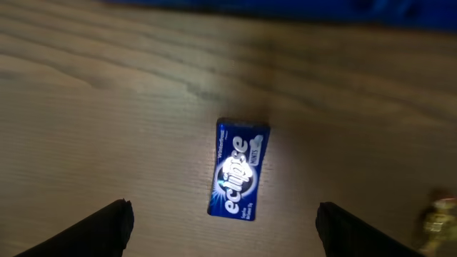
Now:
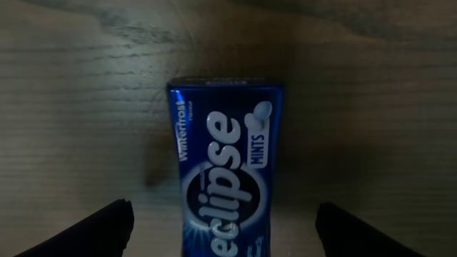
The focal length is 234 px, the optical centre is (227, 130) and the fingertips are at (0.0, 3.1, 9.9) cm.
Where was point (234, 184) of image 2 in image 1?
[241, 172]
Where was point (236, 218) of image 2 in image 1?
[240, 190]
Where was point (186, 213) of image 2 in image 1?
[216, 184]
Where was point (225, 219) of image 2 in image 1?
[234, 190]
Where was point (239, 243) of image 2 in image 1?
[239, 205]
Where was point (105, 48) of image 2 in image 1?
[188, 99]
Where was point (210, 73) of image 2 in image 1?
[236, 117]
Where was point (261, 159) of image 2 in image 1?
[255, 161]
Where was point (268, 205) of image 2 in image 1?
[257, 185]
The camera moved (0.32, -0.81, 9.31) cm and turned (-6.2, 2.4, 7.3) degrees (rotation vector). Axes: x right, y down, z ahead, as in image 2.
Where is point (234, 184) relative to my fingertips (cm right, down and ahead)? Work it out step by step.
Same point in image 1: (241, 172)
Lens distortion: small
With the camera's turn undone = (241, 172) rotated by (6.2, -2.4, -7.3) degrees = (235, 145)
Parallax in y = 145 - 184 = -39 px
Pixels from centre = 145 - 130 = 15 px
Depth = (focal length × move down - pixels from centre × move ahead) / parallax = (234 × (-0.81) - 15 × 9.31) / (-39) = (-189.54 - 139.65) / (-39) = -329.19 / (-39) = 8.4 cm
Right of the camera = (x - centre x) × depth / focal length = (234 - 227) × 8.4 / 234 = 0.3 cm
Down from the camera = (y - centre y) × depth / focal length = (184 - 130) × 8.4 / 234 = 1.9 cm
Offset = (right, down, depth) - fingertips = (0.3, 1.9, 8.4) - (0.0, 3.1, 9.9) = (0.3, -1.2, -1.5) cm
Between the fingers? maybe
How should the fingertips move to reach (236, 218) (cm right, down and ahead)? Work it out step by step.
Same point in image 1: (240, 190)
Lens distortion: small
With the camera's turn undone = (240, 190) rotated by (6.2, -2.4, -7.3) degrees = (236, 162)
Parallax in y = 162 - 218 = -56 px
Pixels from centre = 162 - 130 = 32 px
Depth = (focal length × move down - pixels from centre × move ahead) / parallax = (234 × (-0.81) - 32 × 9.31) / (-56) = (-189.54 - 297.92) / (-56) = -487.46 / (-56) = 8.7 cm
Right of the camera = (x - centre x) × depth / focal length = (236 - 227) × 8.7 / 234 = 0.3 cm
Down from the camera = (y - centre y) × depth / focal length = (218 - 130) × 8.7 / 234 = 3.3 cm
Offset = (right, down, depth) - fingertips = (0.3, 3.3, 8.7) - (0.0, 3.1, 9.9) = (0.3, 0.2, -1.2) cm
Between the fingers? yes
